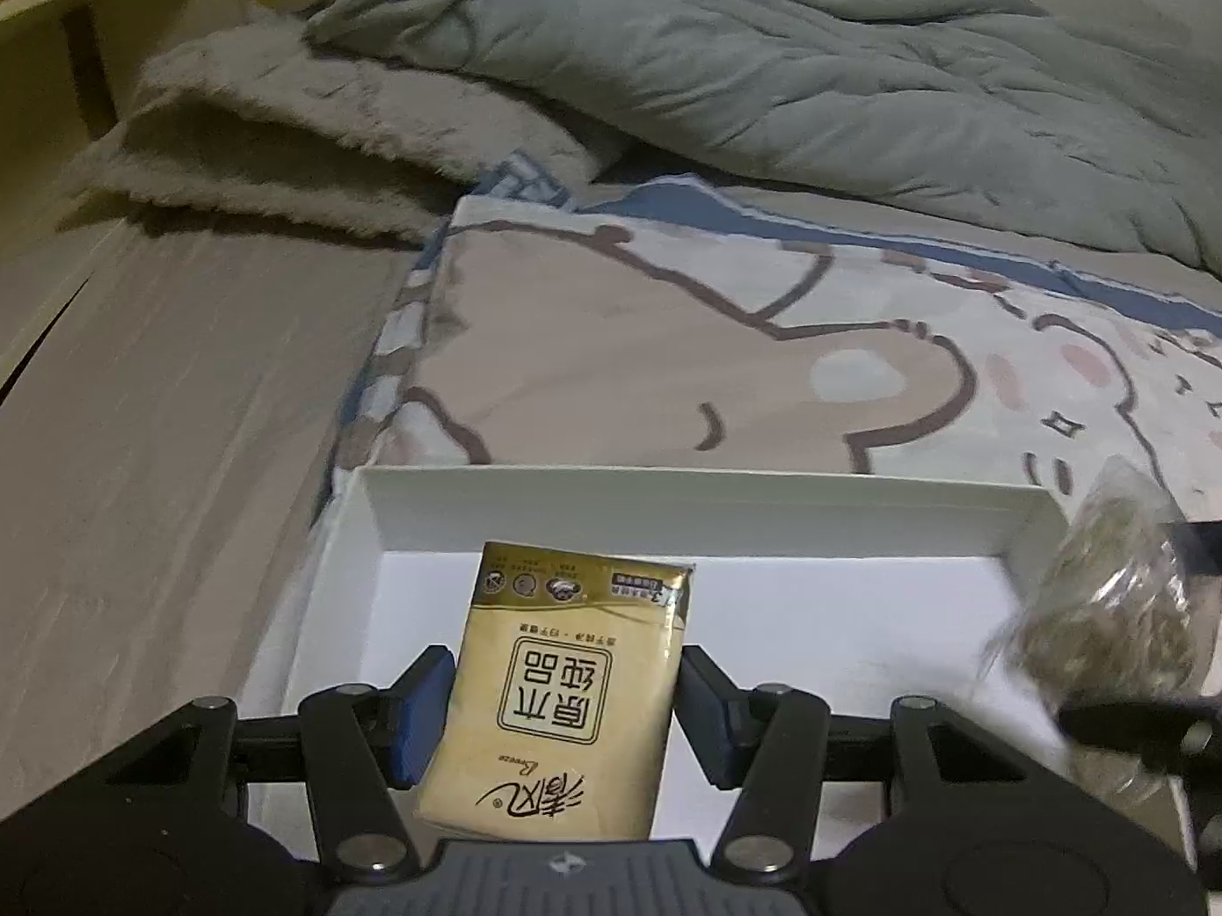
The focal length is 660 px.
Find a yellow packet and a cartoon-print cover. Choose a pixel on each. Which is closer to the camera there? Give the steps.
Yellow packet: at (568, 654), depth ≈ 14.4 cm
Cartoon-print cover: at (578, 340), depth ≈ 37.2 cm
Comparison: 14.4 < 37.2
Closer: yellow packet
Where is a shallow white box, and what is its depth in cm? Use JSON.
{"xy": [861, 594], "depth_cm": 26.8}
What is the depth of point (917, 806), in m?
0.065
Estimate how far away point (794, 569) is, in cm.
27.6
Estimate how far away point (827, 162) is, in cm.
53.4
